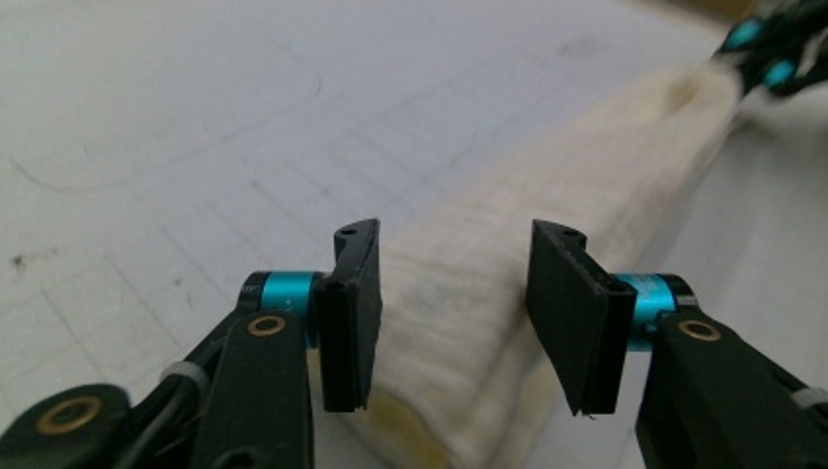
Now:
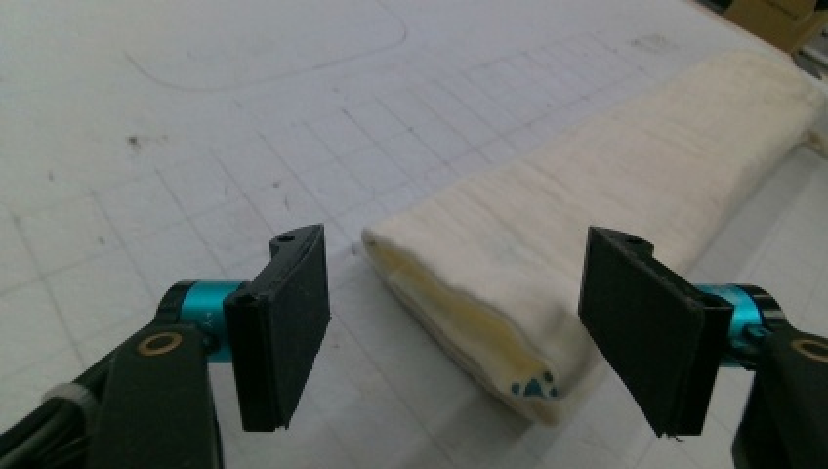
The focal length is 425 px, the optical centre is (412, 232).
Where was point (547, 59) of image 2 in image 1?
[472, 85]
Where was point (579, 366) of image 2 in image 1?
[495, 447]
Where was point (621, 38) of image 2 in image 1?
[550, 47]
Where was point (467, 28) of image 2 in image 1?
[387, 66]
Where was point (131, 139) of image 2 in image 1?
[16, 260]
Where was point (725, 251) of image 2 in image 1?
[667, 264]
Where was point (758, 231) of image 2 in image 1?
[701, 234]
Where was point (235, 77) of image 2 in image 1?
[135, 166]
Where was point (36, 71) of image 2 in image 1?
out of view
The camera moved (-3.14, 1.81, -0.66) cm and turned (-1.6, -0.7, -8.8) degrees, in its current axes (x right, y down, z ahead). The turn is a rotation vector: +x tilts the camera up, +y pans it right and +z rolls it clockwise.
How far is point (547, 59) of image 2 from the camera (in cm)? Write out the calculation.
Same point in image 1: (472, 85)
Lens distortion: small
Without the rotation = (472, 85) rotated by (1.6, 0.7, 8.8) degrees = (501, 83)
Disparity in x = 501 - 547 = -46 px
Pixels from centre = 501 - 412 = 89 px
Depth = (focal length · move right - pixels from centre · move ahead) / disparity = (425 · (-3.14) - 89 · (-0.66)) / (-46) = (-1334.5 - (-58.74)) / (-46) = -1275.76 / (-46) = 27.7 cm
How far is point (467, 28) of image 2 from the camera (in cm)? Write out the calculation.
Same point in image 1: (387, 66)
Lens distortion: small
Without the rotation = (387, 66) rotated by (1.6, 0.7, 8.8) degrees = (419, 51)
Disparity in x = 419 - 467 = -48 px
Pixels from centre = 419 - 412 = 7 px
Depth = (focal length · move right - pixels from centre · move ahead) / disparity = (425 · (-3.14) - 7 · (-0.66)) / (-48) = (-1334.5 - (-4.62)) / (-48) = -1329.88 / (-48) = 27.7 cm
